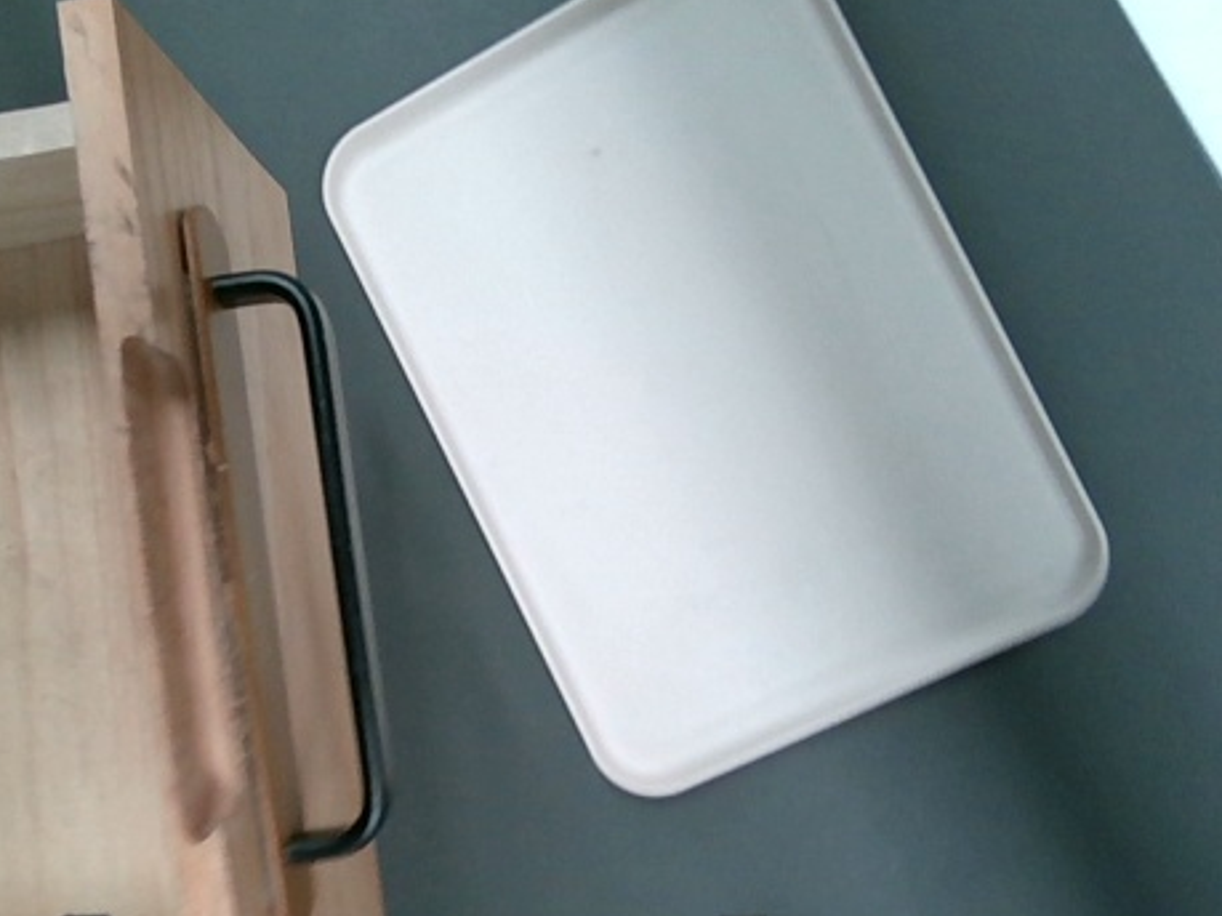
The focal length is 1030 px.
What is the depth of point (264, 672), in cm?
28.8
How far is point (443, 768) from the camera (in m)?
0.553
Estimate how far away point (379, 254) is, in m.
0.547
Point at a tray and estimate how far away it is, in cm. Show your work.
Position in the image: (768, 477)
Edges: (538, 24), (877, 702)
Apparent size = sqrt((877 - 538)**2 + (702 - 24)**2) = 758 px
Actual size ~ 39.2 cm
Depth = focal length * actual size / apparent size = 1030 * 39.2 / 758 = 53.3 cm
